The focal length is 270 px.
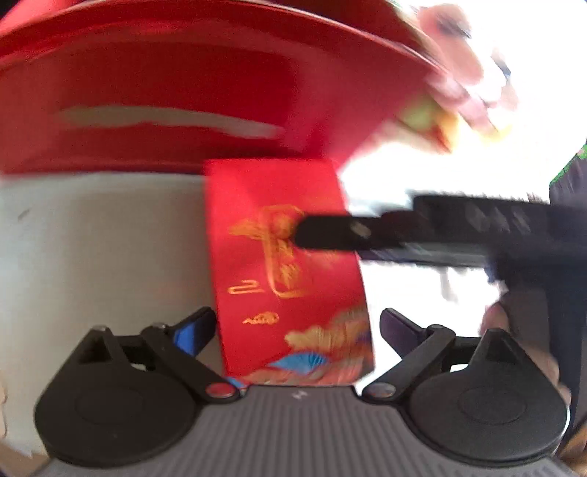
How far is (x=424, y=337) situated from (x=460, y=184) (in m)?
0.261

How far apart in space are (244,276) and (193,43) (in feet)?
0.342

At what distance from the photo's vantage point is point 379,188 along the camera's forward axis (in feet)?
0.754

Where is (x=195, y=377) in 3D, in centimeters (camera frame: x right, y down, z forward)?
(-2.9, 3.6, 6.3)

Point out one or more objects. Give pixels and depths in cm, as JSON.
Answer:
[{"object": "table", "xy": [103, 250], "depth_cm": 13.3}]

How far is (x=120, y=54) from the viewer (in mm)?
72

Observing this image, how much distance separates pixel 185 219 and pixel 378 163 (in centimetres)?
17.5

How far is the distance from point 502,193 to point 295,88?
15.02 inches

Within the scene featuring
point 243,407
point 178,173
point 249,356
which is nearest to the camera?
point 243,407

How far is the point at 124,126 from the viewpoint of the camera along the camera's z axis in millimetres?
114

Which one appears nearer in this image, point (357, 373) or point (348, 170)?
point (357, 373)

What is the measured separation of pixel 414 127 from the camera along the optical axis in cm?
28.3

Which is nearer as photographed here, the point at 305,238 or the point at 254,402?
the point at 254,402

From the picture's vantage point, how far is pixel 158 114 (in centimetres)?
11.4

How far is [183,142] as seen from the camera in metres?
0.140

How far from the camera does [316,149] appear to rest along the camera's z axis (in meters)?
0.169

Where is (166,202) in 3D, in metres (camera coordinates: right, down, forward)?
(-0.087, -0.026, 0.157)

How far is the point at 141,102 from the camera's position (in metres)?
0.102
